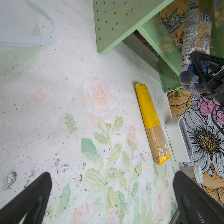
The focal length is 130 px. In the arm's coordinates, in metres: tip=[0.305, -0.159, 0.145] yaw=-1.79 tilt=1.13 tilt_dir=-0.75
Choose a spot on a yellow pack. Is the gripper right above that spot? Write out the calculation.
Yellow pack: at (152, 123)
Where the gripper would land: (41, 176)
Offset right in the picture ≈ 0.315 m
Offset up in the picture ≈ 0.137 m
Picture right, in the arm's axes = (cos(yaw), sin(yaw)) = (cos(-1.79), sin(-1.79)) = (-0.217, -0.976)
Picture up, in the arm's axes = (-sin(yaw), cos(yaw)) = (0.976, -0.217)
Move = offset right · picture right + offset up · picture up = 0.315 · (-0.217, -0.976) + 0.137 · (0.976, -0.217) = (0.065, -0.337) m
Goal = tip + move = (0.305, -0.159) + (0.065, -0.337) = (0.370, -0.496) m
Length of the move = √(0.065² + (-0.337)²) = 0.343 m
Lined up (within 0.02 m)? 0.343 ≥ 0.02, so no
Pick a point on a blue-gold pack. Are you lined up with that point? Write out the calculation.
Blue-gold pack: at (194, 38)
Where the gripper would land: (41, 176)
Offset right in the picture ≈ 0.206 m
Offset up in the picture ≈ 0.267 m
Picture right, in the arm's axes = (cos(yaw), sin(yaw)) = (cos(-1.79), sin(-1.79)) = (-0.217, -0.976)
Picture up, in the arm's axes = (-sin(yaw), cos(yaw)) = (0.976, -0.217)
Move = offset right · picture right + offset up · picture up = 0.206 · (-0.217, -0.976) + 0.267 · (0.976, -0.217) = (0.216, -0.259) m
Goal = tip + move = (0.305, -0.159) + (0.216, -0.259) = (0.521, -0.418) m
Length of the move = √(0.216² + (-0.259)²) = 0.337 m
Lined up (within 0.02 m)? 0.337 ≥ 0.02, so no
